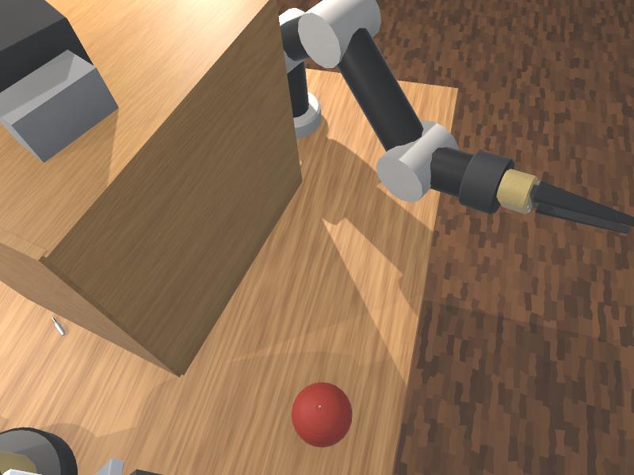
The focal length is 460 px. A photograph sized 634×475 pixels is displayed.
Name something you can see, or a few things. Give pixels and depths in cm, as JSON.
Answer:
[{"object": "block", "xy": [55, 104], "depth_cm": 36.7}]

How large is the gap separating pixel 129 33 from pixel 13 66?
0.131m

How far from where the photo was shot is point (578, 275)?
1297 mm

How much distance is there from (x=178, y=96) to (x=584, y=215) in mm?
468

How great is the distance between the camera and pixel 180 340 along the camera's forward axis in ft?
1.864

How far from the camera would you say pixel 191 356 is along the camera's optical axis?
0.612 m

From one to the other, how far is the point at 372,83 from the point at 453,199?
96.2cm

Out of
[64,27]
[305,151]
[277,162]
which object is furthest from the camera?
[305,151]

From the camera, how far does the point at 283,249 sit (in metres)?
0.702

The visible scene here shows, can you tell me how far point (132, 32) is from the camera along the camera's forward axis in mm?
472

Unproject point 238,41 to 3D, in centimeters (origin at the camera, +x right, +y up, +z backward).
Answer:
(-7.8, 19.7, -46.3)

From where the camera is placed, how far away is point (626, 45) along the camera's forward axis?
1785mm

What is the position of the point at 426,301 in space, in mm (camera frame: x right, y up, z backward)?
(306, -178, -1287)

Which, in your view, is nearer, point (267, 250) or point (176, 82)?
point (176, 82)

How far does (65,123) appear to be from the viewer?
381mm

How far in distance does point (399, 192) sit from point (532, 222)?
3.156 ft

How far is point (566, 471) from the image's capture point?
1050mm

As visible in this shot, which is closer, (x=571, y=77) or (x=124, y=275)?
(x=124, y=275)
